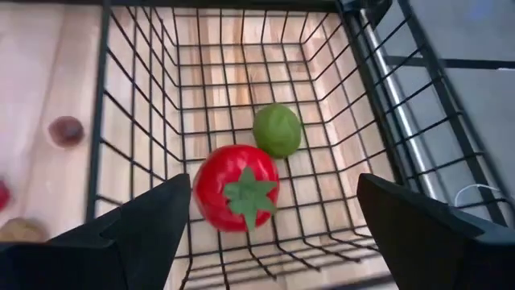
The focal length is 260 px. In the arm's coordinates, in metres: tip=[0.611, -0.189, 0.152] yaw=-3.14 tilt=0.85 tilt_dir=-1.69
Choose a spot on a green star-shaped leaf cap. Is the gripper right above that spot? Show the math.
Green star-shaped leaf cap: at (245, 192)
Going straight down, the gripper lands at: (253, 227)
Offset right in the image ~ -0.008 m
Offset up in the image ~ 0.022 m
Image right, in the arm's axes = (cos(yaw), sin(yaw)) = (cos(-3.14), sin(-3.14)) = (-1.000, -0.002)
Image up, in the arm's axes = (-sin(yaw), cos(yaw)) = (0.002, -1.000)
Move = offset right * image right + offset up * image up = -0.008 * (-1.000, -0.002) + 0.022 * (0.002, -1.000) = (0.008, -0.022) m
New position = tip + move = (0.611, -0.189) + (0.008, -0.022) = (0.619, -0.211) m
Length of the move = sqrt(0.008**2 + (-0.022)**2) = 0.023 m
Lined up (within 0.02 m)? 0.023 >= 0.02, so no
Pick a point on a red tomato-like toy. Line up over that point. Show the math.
Red tomato-like toy: at (236, 178)
Going straight down, the gripper lands at: (253, 227)
Offset right in the image ~ -0.014 m
Offset up in the image ~ 0.031 m
Image right, in the arm's axes = (cos(yaw), sin(yaw)) = (cos(-3.14), sin(-3.14)) = (-1.000, -0.002)
Image up, in the arm's axes = (-sin(yaw), cos(yaw)) = (0.002, -1.000)
Move = offset right * image right + offset up * image up = -0.014 * (-1.000, -0.002) + 0.031 * (0.002, -1.000) = (0.014, -0.031) m
New position = tip + move = (0.611, -0.189) + (0.014, -0.031) = (0.625, -0.220) m
Length of the move = sqrt(0.014**2 + (-0.031)**2) = 0.034 m
Lined up before moving (within 0.02 m)? 0.034 >= 0.02, so no
